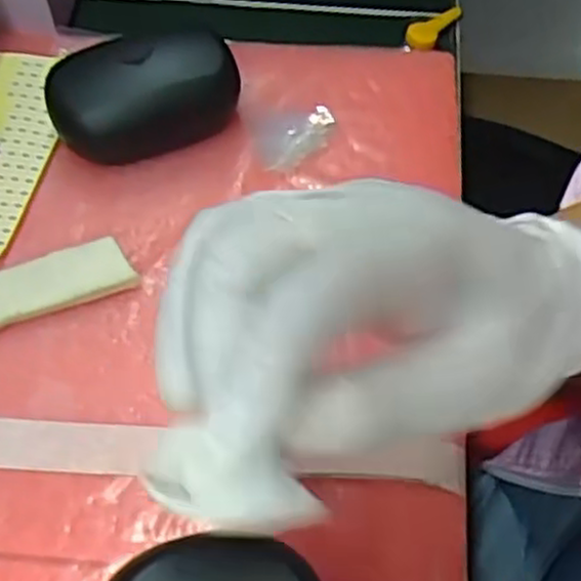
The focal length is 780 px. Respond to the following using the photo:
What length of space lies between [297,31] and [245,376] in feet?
1.03

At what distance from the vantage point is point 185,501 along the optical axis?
0.535 ft

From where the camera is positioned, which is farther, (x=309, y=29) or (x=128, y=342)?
(x=309, y=29)

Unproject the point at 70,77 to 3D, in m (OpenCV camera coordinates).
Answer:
(-0.097, -0.093, 0.344)

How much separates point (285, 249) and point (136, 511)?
0.454ft

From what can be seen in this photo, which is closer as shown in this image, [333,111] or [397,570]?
[397,570]

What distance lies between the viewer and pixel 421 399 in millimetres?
187

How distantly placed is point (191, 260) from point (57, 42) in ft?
0.84

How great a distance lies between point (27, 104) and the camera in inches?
14.60

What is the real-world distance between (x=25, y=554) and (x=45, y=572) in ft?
0.03

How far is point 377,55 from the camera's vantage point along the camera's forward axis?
0.40 m

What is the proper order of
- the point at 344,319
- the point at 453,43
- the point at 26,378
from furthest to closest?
the point at 453,43
the point at 26,378
the point at 344,319

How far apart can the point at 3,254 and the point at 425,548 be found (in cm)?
20.7

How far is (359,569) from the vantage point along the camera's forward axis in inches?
10.52

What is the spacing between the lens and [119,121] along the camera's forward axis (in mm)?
338

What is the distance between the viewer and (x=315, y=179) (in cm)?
35.9

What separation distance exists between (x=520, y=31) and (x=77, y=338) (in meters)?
0.75

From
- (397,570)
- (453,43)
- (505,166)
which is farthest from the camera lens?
(505,166)

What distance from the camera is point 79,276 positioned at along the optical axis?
1.044 ft

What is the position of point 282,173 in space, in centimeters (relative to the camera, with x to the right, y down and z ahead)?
(-0.4, -5.3, 35.7)

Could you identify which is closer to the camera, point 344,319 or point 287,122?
point 344,319

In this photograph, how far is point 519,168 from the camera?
49.7 cm

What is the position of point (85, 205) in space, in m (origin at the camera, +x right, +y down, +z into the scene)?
(-0.091, -0.038, 0.347)
